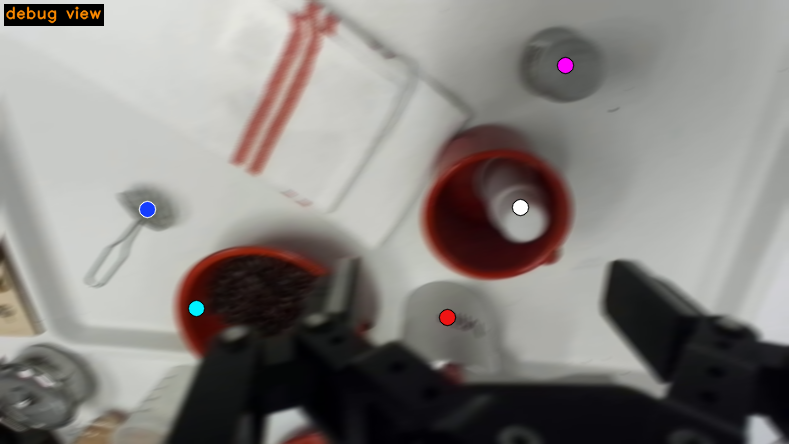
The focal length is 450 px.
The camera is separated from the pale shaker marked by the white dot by 11 inches.
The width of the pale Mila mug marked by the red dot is 3 inches.
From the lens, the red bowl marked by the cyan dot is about 16 inches away.
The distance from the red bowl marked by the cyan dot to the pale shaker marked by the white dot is 12 inches.
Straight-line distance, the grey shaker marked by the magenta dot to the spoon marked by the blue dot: 14 inches.
